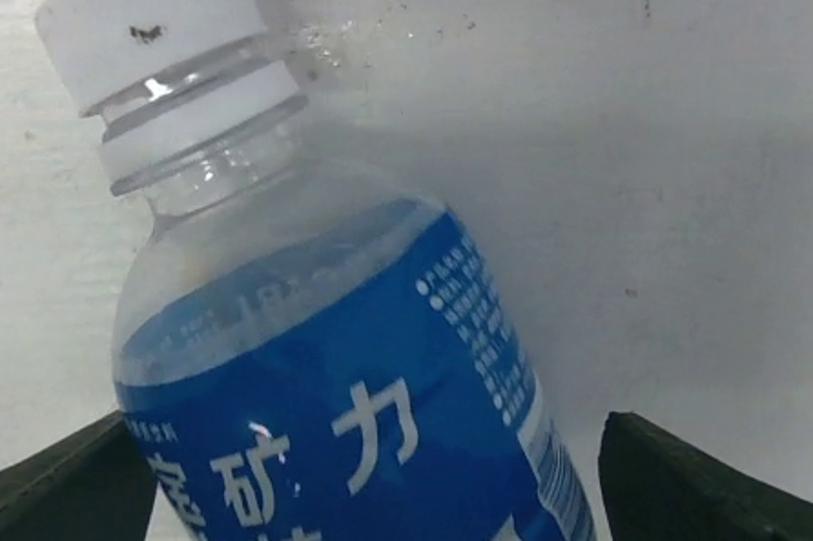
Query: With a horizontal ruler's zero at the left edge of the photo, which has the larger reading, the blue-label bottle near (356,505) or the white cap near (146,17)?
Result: the blue-label bottle
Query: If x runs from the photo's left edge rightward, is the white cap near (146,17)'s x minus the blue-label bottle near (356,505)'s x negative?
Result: yes
